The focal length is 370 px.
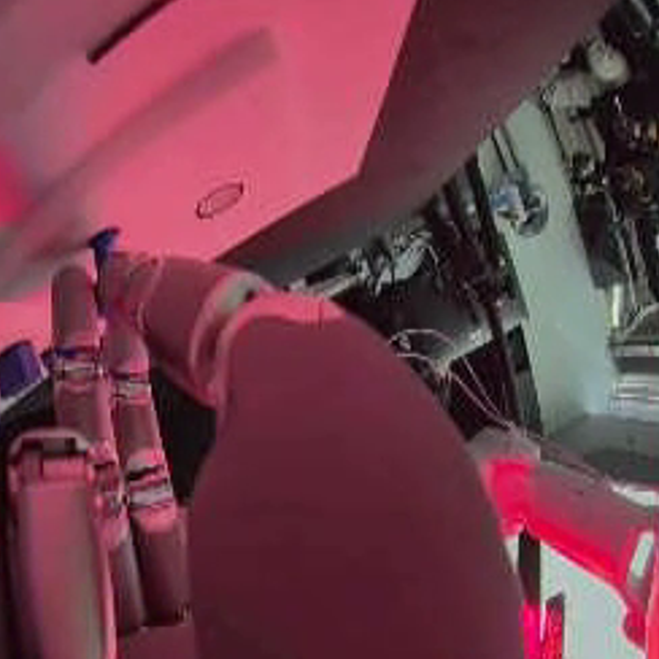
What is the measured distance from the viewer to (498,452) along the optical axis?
514 millimetres

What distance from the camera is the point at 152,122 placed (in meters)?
0.08

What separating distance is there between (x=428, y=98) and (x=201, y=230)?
0.14 meters

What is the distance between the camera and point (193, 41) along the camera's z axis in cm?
7.1

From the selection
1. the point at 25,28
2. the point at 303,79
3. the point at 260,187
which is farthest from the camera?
the point at 260,187

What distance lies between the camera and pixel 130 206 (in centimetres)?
10.6

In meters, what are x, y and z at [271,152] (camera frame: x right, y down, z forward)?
(-0.021, -0.059, 0.145)

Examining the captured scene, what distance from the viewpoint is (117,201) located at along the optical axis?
98 millimetres

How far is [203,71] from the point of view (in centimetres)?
8.1

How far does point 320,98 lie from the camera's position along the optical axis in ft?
0.43

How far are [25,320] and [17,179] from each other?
0.270ft

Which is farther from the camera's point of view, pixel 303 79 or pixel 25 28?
pixel 303 79

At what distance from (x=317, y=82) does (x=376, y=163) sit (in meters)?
0.15

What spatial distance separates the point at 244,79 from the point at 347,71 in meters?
0.05

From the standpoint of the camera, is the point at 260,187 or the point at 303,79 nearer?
the point at 303,79

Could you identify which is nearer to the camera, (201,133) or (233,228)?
(201,133)

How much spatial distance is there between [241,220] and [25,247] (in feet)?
0.41

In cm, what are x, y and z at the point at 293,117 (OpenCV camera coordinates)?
(-1.0, -6.4, 13.2)

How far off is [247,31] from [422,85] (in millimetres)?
123

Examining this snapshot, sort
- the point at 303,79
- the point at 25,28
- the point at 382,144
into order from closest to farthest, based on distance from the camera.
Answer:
the point at 25,28, the point at 303,79, the point at 382,144

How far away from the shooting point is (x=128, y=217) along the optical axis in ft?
0.36

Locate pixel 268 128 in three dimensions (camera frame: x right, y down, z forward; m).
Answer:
(-0.019, -0.059, 0.127)

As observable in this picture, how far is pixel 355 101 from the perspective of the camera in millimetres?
151
